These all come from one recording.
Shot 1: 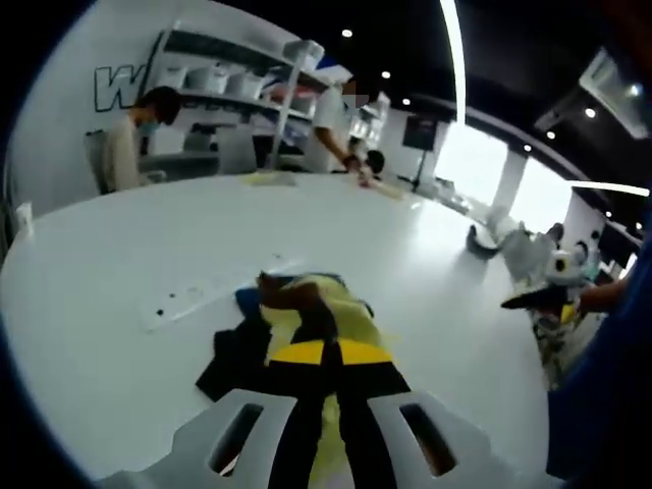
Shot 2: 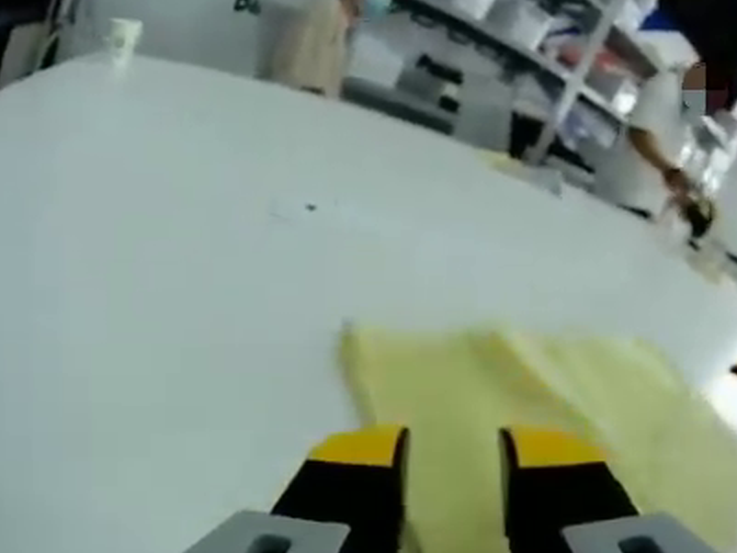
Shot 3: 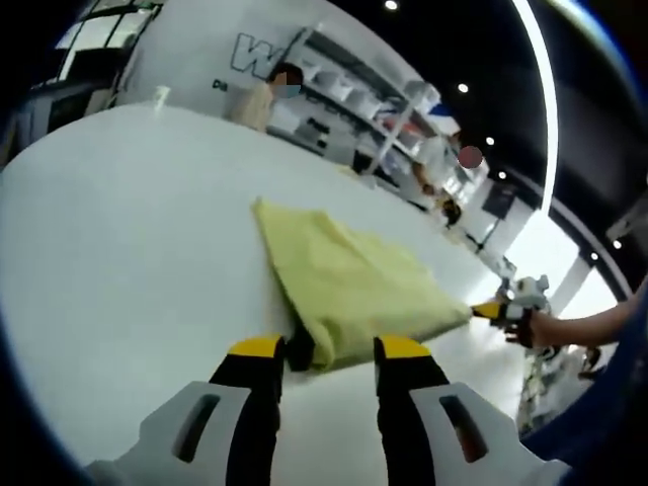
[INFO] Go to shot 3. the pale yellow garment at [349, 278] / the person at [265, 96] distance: 1.35 metres.
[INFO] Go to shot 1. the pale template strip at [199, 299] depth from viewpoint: 0.25 metres.
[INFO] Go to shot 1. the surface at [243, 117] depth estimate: 2.27 metres.
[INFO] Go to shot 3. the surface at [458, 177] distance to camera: 3.70 metres.
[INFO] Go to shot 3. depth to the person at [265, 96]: 1.09 metres.
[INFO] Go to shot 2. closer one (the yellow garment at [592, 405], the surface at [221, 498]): The surface at [221, 498].
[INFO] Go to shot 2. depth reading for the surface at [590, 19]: 2.00 metres.
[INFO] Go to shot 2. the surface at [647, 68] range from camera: 2.19 metres.
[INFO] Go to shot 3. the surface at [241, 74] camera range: 1.73 metres.
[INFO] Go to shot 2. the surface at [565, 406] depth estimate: 0.23 metres.
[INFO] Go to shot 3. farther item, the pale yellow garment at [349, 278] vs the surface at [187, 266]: The pale yellow garment at [349, 278].
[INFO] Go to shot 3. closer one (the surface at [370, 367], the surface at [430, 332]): The surface at [370, 367].
